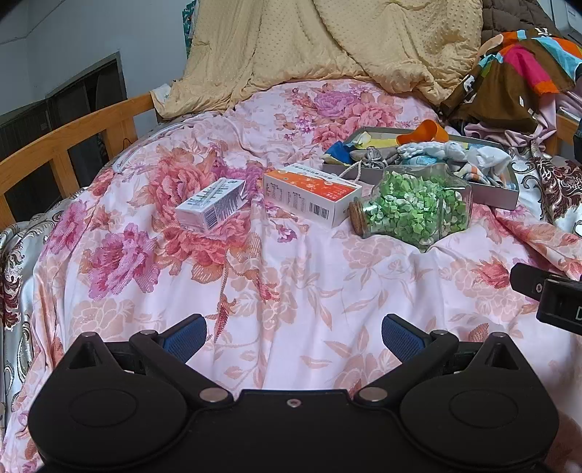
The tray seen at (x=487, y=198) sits 13.5 in from the camera.
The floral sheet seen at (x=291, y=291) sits 10.1 in from the camera.
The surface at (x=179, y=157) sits 17.6 in from the camera.
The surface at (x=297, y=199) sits 14.7 in from the camera.
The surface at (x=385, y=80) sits 25.7 in from the camera.
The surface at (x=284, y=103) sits 27.9 in from the camera.
